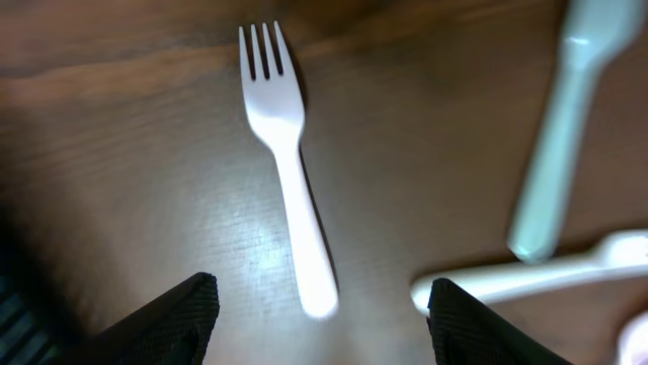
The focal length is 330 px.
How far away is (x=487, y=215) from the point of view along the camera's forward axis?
18.1 centimetres

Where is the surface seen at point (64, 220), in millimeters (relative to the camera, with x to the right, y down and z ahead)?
(-136, 21, 172)

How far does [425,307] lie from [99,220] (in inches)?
7.61

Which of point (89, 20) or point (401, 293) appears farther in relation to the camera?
point (401, 293)

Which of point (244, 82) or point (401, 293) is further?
point (401, 293)

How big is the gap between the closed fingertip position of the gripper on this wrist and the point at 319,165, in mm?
84

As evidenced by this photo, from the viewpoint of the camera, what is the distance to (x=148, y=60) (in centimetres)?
14.6

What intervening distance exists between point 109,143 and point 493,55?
187 mm

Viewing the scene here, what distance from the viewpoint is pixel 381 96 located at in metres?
0.156

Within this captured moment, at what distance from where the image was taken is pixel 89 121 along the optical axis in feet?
0.508

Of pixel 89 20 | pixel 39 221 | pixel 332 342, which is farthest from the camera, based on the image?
pixel 332 342

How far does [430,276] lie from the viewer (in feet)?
0.636

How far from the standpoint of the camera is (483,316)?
7.0 centimetres

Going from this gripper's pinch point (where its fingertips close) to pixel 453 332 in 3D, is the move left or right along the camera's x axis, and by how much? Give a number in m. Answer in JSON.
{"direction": "right", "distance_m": 0.033}

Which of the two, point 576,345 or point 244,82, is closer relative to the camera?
point 244,82

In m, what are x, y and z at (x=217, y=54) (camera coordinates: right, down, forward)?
(-0.046, -0.057, 0.147)

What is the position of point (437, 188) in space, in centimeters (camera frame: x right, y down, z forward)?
(6.2, 0.4, 17.4)

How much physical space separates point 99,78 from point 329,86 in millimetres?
105

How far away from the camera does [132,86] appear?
15.0 cm

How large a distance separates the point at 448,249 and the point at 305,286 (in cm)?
8.5

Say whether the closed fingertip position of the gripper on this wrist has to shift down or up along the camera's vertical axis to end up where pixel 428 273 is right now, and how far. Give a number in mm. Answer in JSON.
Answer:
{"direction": "down", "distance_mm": 19}

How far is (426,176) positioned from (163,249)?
14.8 cm

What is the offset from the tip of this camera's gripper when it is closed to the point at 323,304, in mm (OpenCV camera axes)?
(2, 39, 102)

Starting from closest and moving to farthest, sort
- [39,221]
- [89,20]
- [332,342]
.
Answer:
[89,20]
[39,221]
[332,342]

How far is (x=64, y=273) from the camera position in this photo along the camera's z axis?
0.184 m

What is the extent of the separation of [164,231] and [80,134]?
0.062 metres

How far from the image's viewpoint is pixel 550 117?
0.161m
